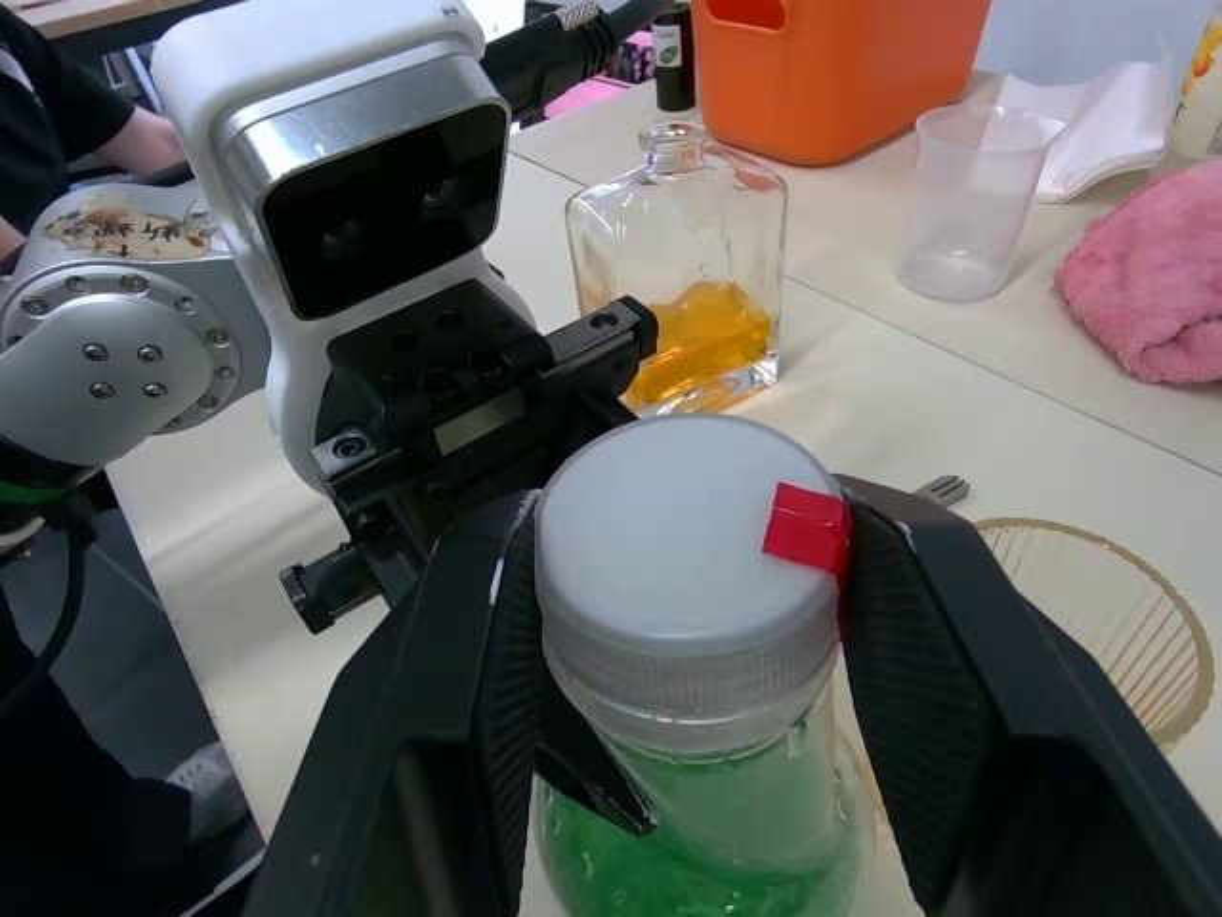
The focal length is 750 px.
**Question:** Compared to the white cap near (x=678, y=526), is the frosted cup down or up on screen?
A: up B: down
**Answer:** A

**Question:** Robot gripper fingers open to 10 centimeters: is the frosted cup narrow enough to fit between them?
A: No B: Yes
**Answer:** B

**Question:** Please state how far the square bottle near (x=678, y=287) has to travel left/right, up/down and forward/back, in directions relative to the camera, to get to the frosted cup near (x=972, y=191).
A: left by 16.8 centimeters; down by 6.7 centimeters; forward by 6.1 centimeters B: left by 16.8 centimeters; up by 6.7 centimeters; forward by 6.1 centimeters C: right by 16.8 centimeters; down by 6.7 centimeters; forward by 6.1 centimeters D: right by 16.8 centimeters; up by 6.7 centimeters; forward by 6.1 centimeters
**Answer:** D

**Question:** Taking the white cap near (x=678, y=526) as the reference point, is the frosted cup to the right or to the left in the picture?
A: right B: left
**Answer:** A

